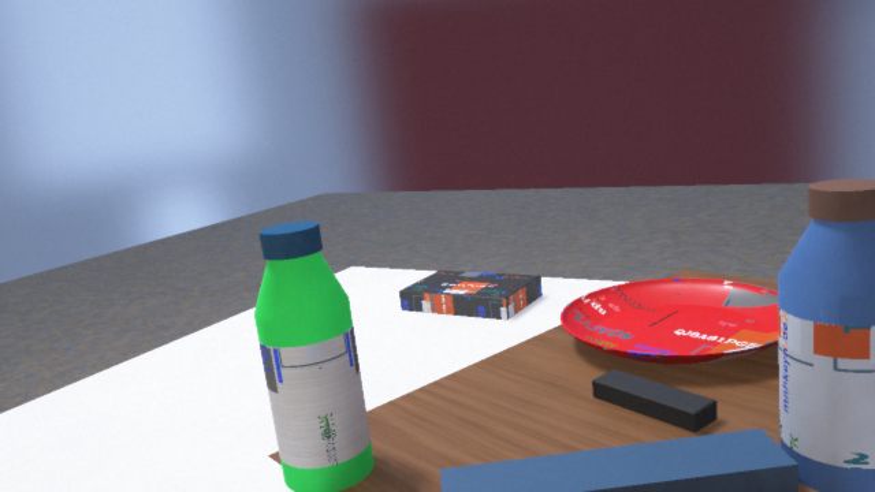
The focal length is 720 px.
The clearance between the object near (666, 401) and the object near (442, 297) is 0.157 m.
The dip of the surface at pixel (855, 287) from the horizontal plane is 62°.
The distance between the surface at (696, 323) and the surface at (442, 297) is 0.211 m.
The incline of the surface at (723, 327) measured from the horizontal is 0°.
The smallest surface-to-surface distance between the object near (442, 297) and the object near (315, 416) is 0.218 m.
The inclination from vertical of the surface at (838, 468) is 1°.
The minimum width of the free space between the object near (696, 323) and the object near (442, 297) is 0.057 m.
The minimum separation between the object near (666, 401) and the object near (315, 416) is 0.138 m.
